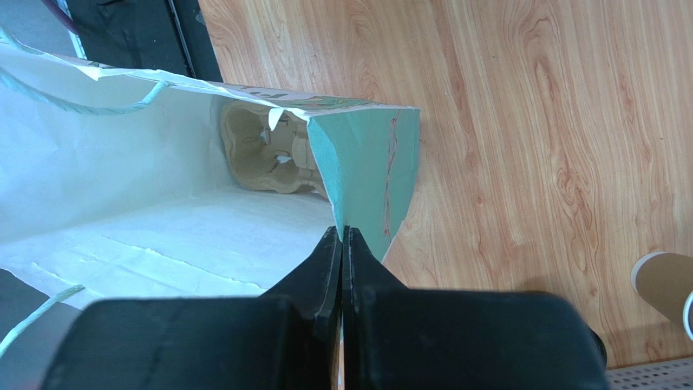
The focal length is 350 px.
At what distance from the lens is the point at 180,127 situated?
1.050 ft

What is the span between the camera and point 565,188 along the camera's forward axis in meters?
0.409

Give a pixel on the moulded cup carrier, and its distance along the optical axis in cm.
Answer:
[264,150], 39.1 cm

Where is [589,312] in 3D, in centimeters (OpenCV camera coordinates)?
(30.8, 14.8, 43.1)

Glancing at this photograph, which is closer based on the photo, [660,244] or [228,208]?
[228,208]

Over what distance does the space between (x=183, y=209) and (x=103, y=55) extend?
26.9 cm

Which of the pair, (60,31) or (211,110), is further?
(60,31)

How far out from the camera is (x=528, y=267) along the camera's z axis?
1.405 feet

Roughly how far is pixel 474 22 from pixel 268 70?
0.242 m

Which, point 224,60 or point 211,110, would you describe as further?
point 224,60

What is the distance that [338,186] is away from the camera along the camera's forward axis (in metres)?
0.133

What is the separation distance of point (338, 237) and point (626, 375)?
0.493 meters

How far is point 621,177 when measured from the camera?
402 mm

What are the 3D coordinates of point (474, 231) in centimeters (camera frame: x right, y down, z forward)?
(16.2, 4.6, 42.7)

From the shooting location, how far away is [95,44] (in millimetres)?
423

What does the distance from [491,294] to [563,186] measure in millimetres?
449

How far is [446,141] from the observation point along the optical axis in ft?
1.353

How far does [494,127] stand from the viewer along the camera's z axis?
405mm
